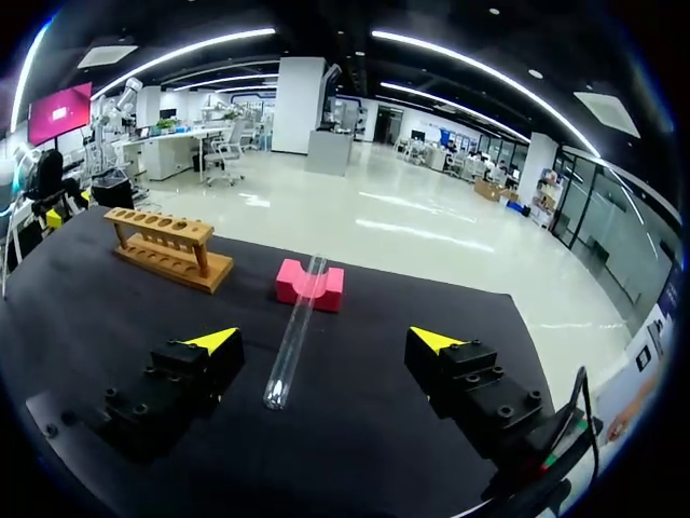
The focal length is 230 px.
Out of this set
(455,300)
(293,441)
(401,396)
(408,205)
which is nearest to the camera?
(293,441)

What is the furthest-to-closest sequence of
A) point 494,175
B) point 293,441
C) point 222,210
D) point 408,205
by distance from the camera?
point 494,175
point 408,205
point 222,210
point 293,441

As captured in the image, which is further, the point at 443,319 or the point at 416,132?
the point at 416,132

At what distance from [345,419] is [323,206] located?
249.2cm

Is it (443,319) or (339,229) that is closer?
(443,319)

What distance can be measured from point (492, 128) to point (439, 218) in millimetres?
4707

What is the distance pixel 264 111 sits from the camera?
456.8cm

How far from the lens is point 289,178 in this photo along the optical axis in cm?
326.9

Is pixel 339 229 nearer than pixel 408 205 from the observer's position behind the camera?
Yes

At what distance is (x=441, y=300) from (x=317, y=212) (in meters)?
2.180

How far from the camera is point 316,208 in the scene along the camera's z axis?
247.6cm

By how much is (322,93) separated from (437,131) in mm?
3119

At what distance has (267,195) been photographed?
2619 millimetres

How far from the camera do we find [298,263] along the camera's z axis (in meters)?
0.289

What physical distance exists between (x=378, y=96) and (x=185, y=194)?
507.7 centimetres

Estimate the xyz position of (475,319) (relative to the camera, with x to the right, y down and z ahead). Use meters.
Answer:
(0.227, 0.108, 0.293)

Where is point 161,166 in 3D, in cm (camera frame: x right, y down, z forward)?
(-265.9, -132.1, 266.1)

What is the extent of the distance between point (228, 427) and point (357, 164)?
4.692 m

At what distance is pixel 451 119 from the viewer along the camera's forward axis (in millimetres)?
4773

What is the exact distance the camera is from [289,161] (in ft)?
13.731

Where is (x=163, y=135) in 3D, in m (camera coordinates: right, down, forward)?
(-2.704, -1.867, 2.581)

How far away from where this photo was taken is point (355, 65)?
11.937 feet

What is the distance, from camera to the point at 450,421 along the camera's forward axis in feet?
0.533
